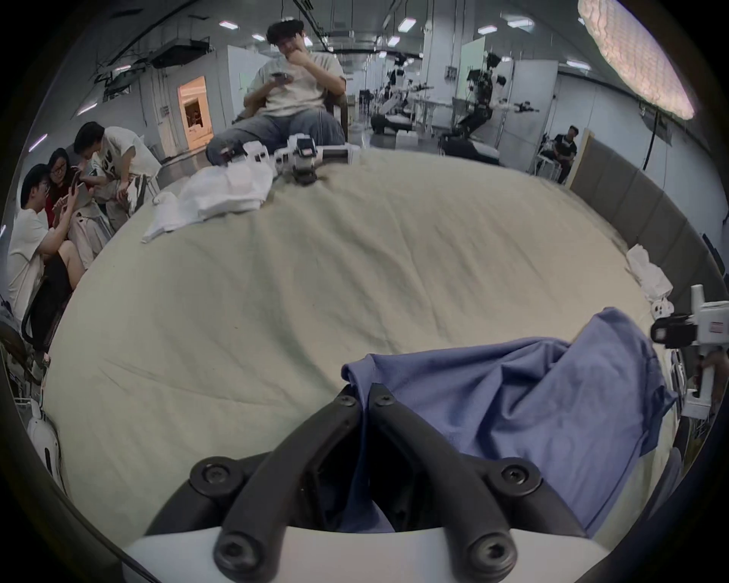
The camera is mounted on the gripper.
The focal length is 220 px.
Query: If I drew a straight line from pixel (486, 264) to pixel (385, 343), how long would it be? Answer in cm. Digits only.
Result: 18.6
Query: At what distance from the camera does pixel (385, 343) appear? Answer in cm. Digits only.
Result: 18.8
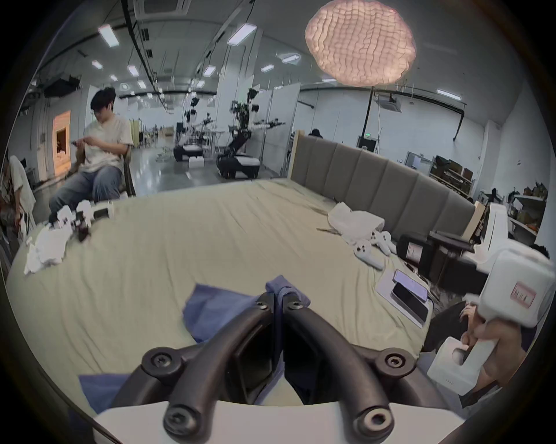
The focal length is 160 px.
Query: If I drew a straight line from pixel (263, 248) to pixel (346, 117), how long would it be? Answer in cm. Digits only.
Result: 761.5
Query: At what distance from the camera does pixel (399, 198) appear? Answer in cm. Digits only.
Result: 62.5
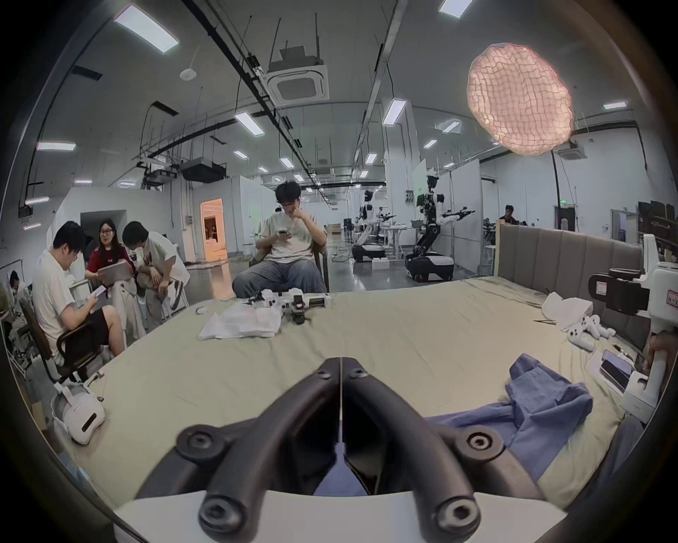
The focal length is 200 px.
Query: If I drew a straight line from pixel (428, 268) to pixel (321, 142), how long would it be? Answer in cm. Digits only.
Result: 665.3
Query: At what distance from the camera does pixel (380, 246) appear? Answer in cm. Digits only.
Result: 420.6
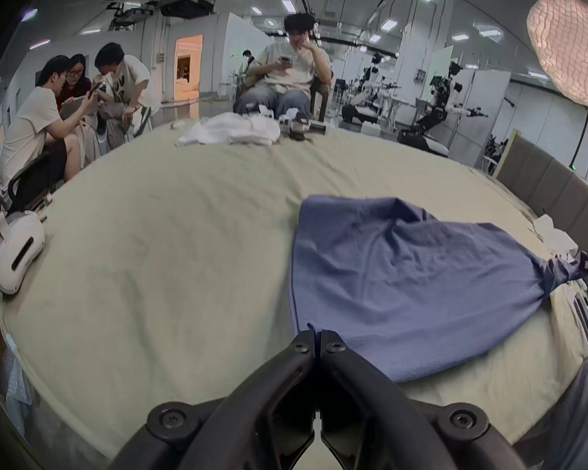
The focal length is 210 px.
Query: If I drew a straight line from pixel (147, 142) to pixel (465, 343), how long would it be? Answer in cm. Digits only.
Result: 102.2
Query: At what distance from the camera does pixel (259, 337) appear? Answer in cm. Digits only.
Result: 19.0
